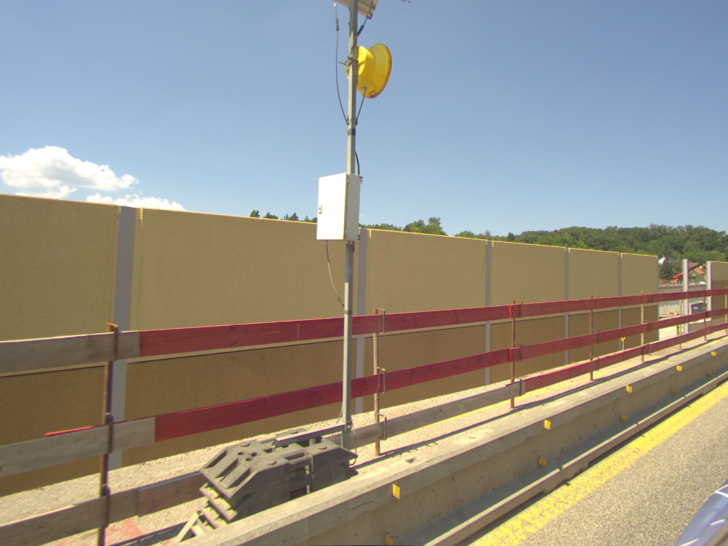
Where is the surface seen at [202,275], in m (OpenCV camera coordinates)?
(-2.90, 0.04, 8.17)

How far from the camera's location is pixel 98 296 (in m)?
7.12

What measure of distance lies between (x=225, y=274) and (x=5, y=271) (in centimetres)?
319

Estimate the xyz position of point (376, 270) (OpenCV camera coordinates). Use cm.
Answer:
(29, -5, 1079)

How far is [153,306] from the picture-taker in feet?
25.0

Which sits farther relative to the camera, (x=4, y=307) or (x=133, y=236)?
(x=133, y=236)

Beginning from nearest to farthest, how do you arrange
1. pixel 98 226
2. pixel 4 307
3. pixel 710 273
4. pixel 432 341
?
pixel 4 307 < pixel 98 226 < pixel 432 341 < pixel 710 273

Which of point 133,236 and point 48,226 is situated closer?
point 48,226

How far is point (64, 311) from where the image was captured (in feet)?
22.5

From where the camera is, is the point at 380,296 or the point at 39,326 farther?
the point at 380,296

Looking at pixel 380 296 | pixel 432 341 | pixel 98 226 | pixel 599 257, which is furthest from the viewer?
pixel 599 257

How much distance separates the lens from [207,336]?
823 centimetres

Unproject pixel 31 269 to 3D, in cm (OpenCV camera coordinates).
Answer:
(-482, -5, 659)

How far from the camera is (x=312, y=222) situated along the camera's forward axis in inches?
382

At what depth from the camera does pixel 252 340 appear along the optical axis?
28.7ft

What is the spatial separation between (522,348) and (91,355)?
12188 mm

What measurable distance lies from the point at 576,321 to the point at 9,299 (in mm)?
16947

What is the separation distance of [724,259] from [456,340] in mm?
28846

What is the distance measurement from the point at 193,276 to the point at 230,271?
689 mm

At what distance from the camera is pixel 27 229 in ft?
21.6

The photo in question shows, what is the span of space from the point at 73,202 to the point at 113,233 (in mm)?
703

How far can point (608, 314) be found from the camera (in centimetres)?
1893

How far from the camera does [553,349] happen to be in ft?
52.5
